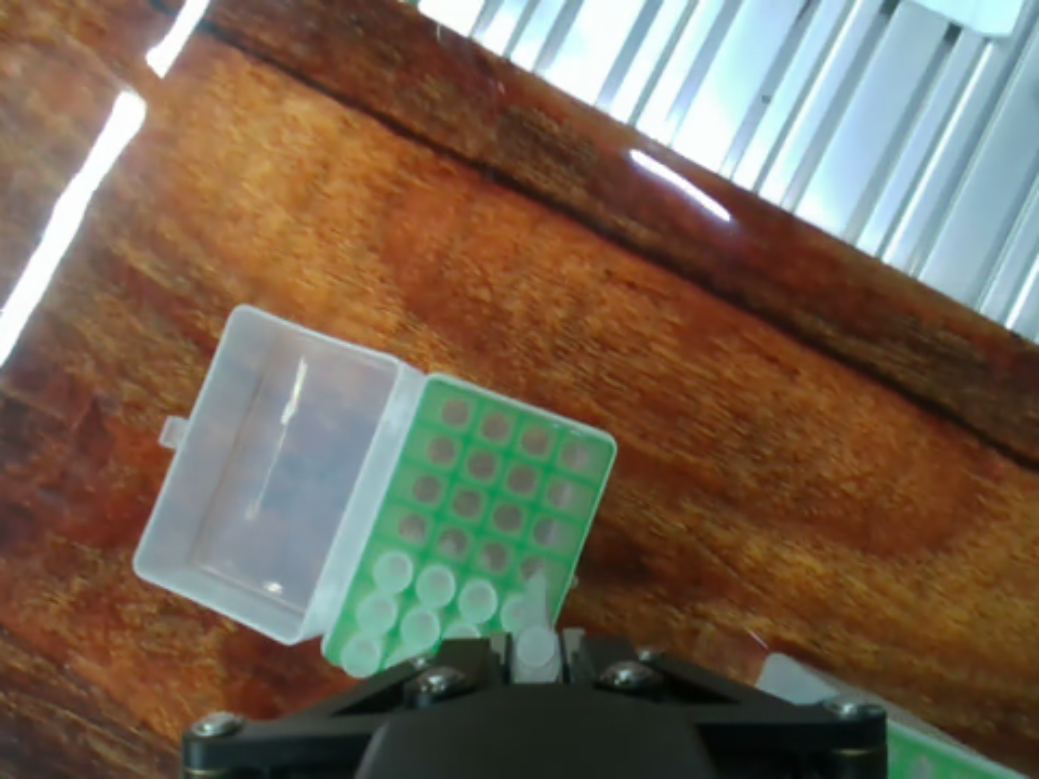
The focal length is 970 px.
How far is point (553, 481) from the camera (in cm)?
40.3
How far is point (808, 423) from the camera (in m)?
0.550
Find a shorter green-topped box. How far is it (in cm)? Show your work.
Location: (379, 490)
Opposite edges: (171, 444), (567, 584)
Size in the image = √((567 − 171)² + (584 − 444)²) = 420 px
Physical size ≈ 18.6 cm
Depth = focal length × physical size ÷ size in the image = 970 × 18.6 ÷ 420 = 43.0 cm
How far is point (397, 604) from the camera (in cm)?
38.8
